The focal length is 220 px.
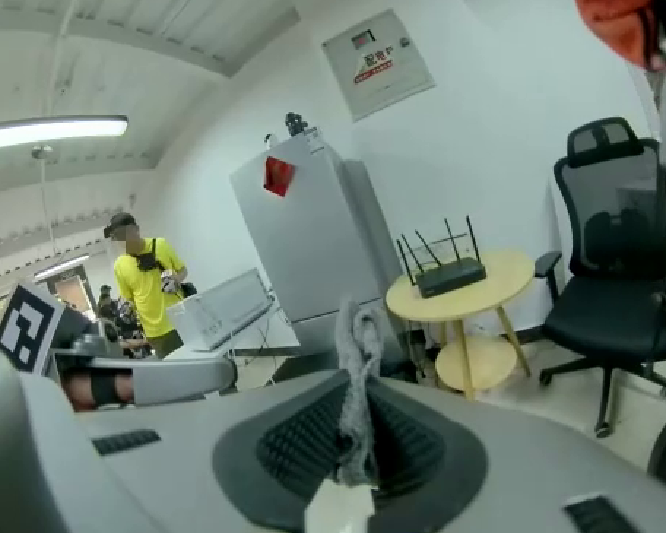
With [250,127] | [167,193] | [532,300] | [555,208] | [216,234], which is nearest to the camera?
[555,208]

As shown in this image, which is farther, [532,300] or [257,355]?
[257,355]

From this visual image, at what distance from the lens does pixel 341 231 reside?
98.2 centimetres

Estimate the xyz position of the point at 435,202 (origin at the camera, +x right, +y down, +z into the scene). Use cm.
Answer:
(54.7, -34.5, 106.8)

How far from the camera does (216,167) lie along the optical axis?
1.817 m

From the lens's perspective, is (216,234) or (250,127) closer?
(250,127)

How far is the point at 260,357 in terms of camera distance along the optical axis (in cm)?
241.3

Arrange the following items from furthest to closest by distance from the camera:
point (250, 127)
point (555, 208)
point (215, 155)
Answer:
point (215, 155)
point (250, 127)
point (555, 208)

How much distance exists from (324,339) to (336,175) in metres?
0.820

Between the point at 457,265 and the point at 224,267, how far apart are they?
2061 millimetres

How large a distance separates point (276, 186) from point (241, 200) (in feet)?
0.720

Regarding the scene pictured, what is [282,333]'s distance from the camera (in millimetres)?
2113

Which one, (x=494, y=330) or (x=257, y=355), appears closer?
(x=494, y=330)

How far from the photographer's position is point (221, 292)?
101.6 centimetres

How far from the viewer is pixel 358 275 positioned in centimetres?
101.7

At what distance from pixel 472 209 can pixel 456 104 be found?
56.8 centimetres

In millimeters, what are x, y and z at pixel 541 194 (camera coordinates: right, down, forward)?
(1068, -367, 816)

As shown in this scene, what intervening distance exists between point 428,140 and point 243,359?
2831 mm

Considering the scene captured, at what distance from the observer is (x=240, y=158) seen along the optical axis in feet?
5.450

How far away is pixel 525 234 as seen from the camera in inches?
35.81

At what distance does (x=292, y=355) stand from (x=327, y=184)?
1793mm

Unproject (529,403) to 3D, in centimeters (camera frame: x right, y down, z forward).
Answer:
(93.1, 69.1, 73.1)

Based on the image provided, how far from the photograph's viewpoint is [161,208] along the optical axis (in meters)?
2.462
